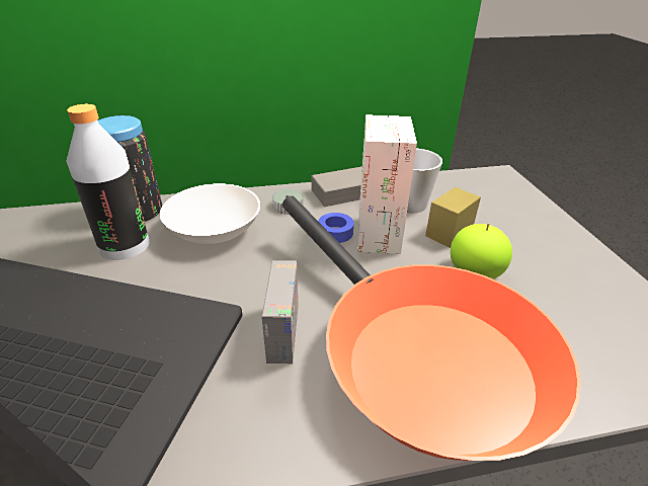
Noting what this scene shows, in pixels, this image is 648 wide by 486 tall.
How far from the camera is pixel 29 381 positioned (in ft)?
1.424

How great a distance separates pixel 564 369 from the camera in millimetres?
425

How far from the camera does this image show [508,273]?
1.947 ft

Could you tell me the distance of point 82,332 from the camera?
0.485 m

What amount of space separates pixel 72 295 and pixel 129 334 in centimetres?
10.9

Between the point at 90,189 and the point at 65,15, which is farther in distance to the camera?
the point at 65,15

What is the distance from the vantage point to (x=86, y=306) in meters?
0.518

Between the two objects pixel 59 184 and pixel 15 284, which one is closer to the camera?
pixel 15 284

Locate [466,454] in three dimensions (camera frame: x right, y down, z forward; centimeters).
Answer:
(12.4, 18.4, 38.8)

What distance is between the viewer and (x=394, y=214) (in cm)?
58.7

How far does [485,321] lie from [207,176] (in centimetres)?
71.8

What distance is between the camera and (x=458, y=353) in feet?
1.568

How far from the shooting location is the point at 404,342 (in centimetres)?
49.0

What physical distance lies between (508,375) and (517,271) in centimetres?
18.5

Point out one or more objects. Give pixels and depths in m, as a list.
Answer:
- bowl (211, 213): 0.695 m
- box (280, 312): 0.432 m
- block (452, 215): 0.611 m

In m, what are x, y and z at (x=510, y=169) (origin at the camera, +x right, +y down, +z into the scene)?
(0.354, -0.139, 0.842)

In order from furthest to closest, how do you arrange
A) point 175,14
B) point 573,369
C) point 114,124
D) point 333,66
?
point 333,66, point 175,14, point 114,124, point 573,369

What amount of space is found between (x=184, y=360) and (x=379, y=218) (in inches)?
11.75
